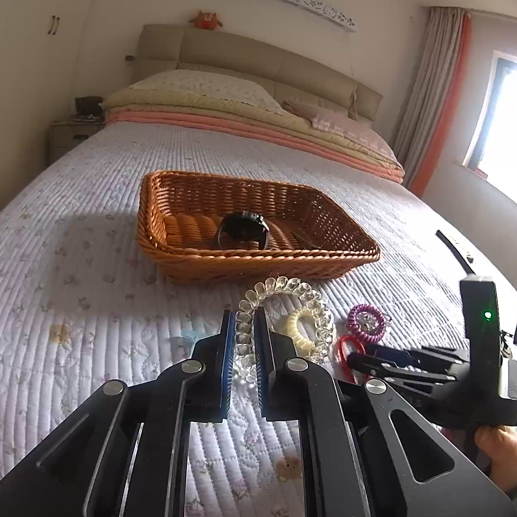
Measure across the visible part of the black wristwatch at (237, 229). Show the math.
Physical span ≈ 6.0 cm
Opposite edges: (217, 229), (269, 231)
Apparent span = sqrt((269 - 217)^2 + (231 - 229)^2) = 52 px
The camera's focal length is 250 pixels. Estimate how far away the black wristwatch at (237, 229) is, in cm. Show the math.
Depth = focal length * physical span / apparent span = 250 * 6.0 / 52 = 28.8 cm
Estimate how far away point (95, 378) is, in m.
0.15
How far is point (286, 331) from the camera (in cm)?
23.1
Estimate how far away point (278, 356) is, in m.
0.08
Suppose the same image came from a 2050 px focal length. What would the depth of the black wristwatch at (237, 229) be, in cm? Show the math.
Depth = focal length * physical span / apparent span = 2050 * 6.0 / 52 = 236.5 cm
